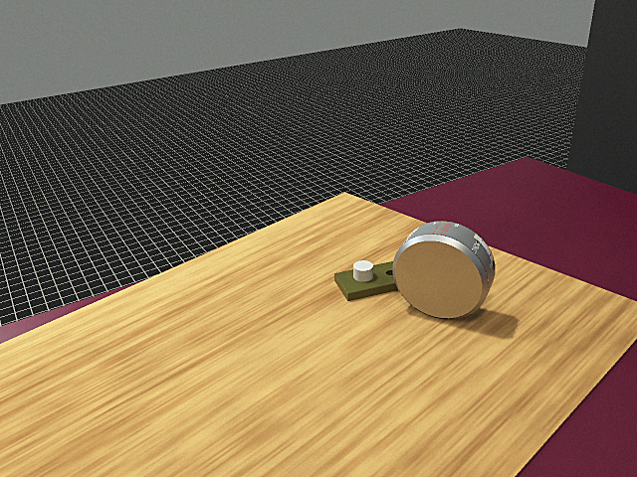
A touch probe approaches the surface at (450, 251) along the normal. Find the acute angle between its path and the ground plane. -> 0 deg.
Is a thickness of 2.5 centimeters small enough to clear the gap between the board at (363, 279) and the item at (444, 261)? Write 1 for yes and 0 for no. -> 0
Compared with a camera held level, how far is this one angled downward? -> 29 deg.
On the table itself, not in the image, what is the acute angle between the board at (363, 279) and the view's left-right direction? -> 18 deg.
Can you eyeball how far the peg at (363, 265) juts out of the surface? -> 1.3 centimeters.
